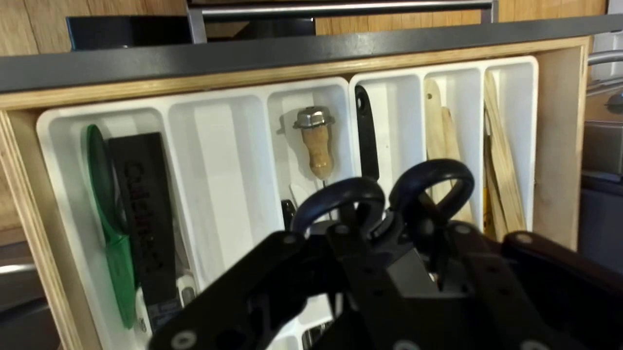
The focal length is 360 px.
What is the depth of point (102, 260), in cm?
35.1
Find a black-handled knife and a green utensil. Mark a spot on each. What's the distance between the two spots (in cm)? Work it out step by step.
Black-handled knife: pixel (368, 156), depth ~ 43.9 cm
Green utensil: pixel (98, 159), depth ~ 33.9 cm
Offset in the image plane ~ 27.2 cm
Depth offset = 43.9 - 33.9 = 10.0 cm
Straight-line distance = sqrt(offset in the image plane**2 + depth offset**2) = sqrt(27.2**2 + 10.0**2) = 29.0 cm
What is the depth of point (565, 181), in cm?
50.1
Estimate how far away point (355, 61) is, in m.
0.352
